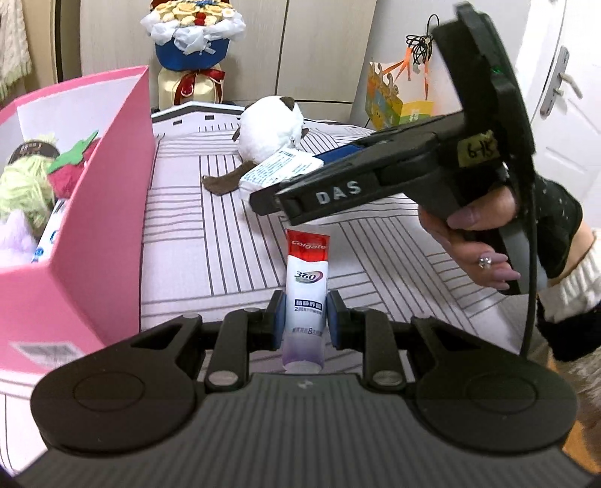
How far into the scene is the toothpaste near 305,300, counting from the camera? 133 millimetres
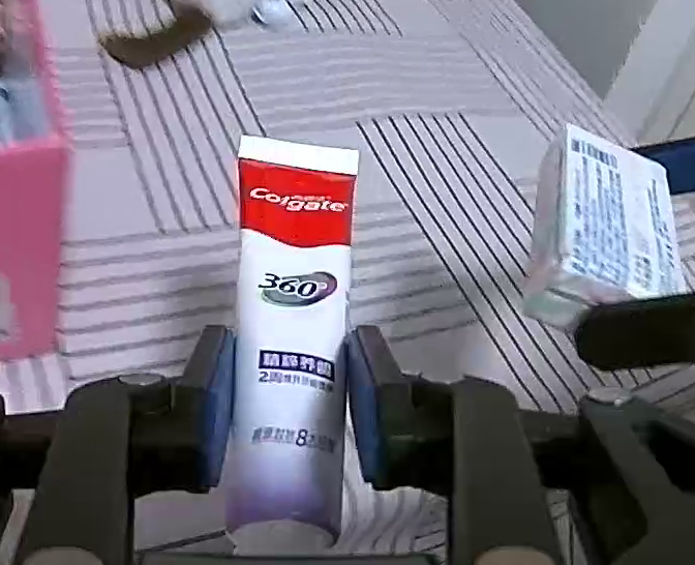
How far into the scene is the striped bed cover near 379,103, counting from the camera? 436 millimetres
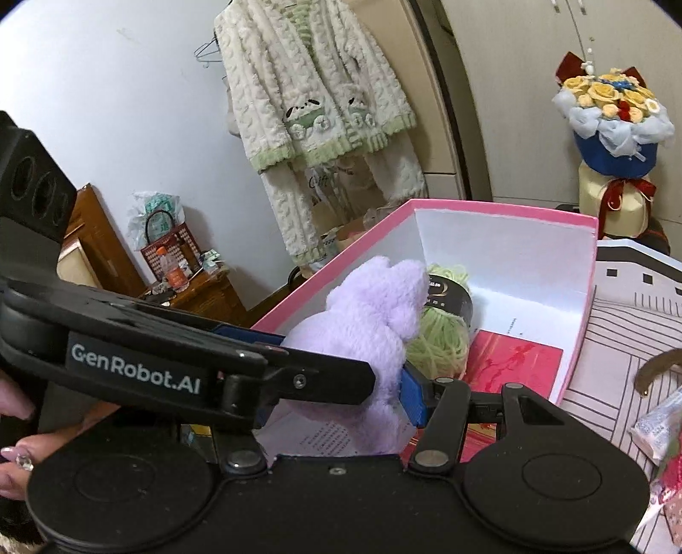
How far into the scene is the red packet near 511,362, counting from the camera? 249 millimetres
